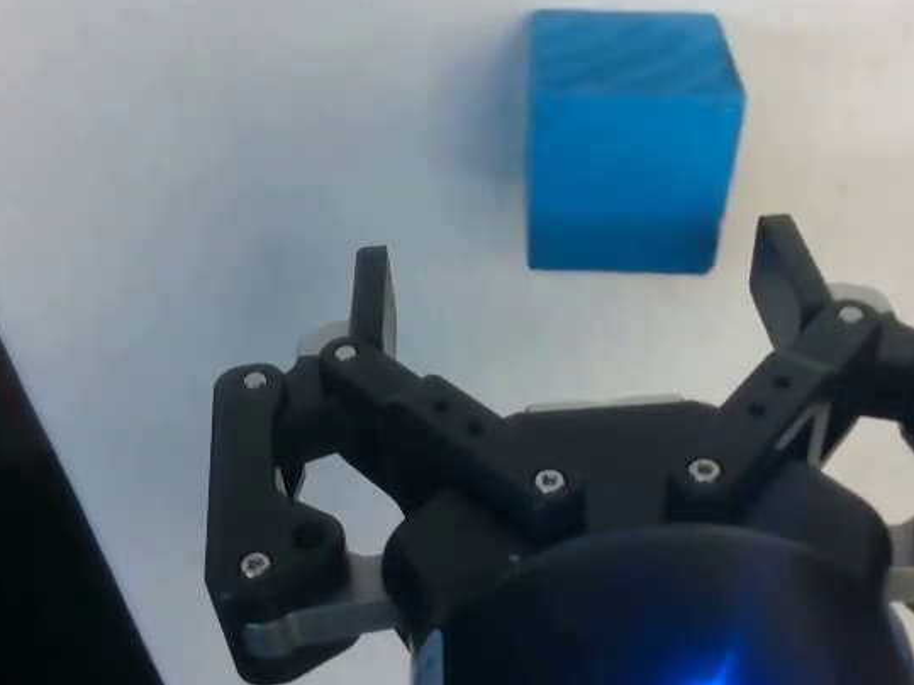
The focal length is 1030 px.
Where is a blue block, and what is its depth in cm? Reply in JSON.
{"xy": [636, 94], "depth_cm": 24.0}
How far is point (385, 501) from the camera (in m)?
0.411
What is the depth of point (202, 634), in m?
0.487
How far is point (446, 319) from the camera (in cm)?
34.8
